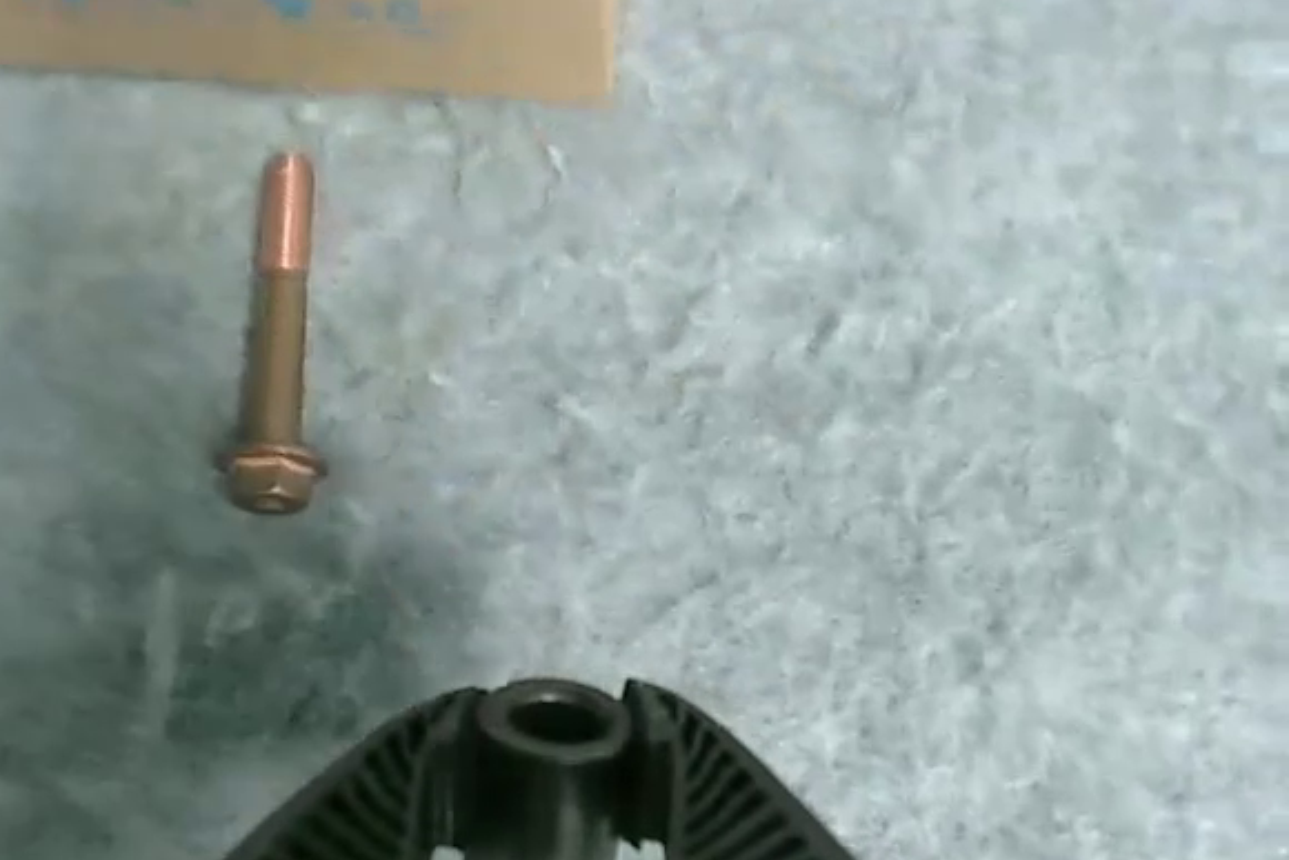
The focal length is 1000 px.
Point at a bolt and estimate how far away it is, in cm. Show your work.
Pixel: (272, 327)
Endpoints: (272, 158), (272, 514)
Size in the image = 514 − 158 = 356 px
Real size ≈ 7.5 cm
Depth = focal length × real size / size in the image = 1000 × 7.5 / 356 = 21.1 cm
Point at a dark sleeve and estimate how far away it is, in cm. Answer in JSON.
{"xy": [536, 847], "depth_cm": 11.0}
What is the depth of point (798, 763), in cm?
18.2
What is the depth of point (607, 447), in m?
0.20
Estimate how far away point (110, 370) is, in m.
0.20
